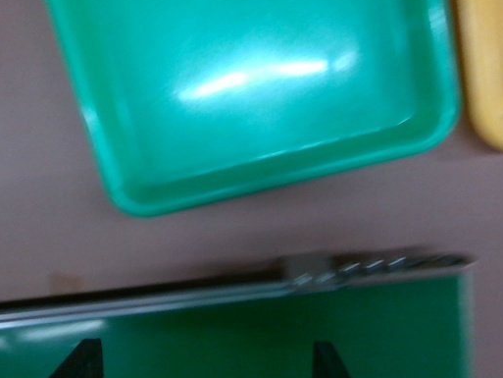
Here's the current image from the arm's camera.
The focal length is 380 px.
### With respect to the image's vertical axis, is the green tray at 224,87 displaced down or up from the yellow tray at 502,11? Return JSON.
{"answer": "down"}

### To come in line with the gripper, should the yellow tray at 502,11 be moved right or left in this photo? Return JSON.
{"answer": "left"}

### The yellow tray at 502,11: which way does the green tray at 224,87 have to move to get there, right or left? Return JSON.
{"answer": "right"}

### Moving the gripper 5.1 centimetres ahead, are its fingertips carried past the yellow tray at 502,11? Return JSON.
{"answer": false}

